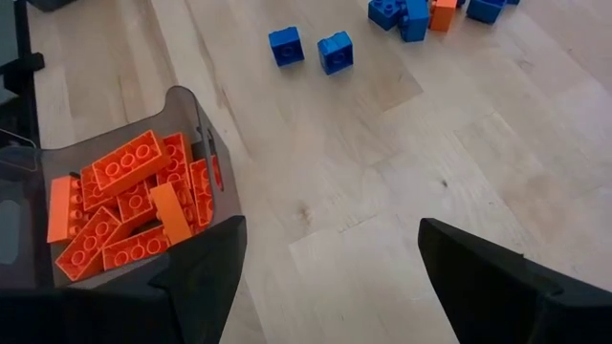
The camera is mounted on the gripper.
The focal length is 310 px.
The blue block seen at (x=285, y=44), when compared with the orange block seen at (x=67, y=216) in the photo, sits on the right.
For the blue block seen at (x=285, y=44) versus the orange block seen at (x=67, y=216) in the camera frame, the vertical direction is up.
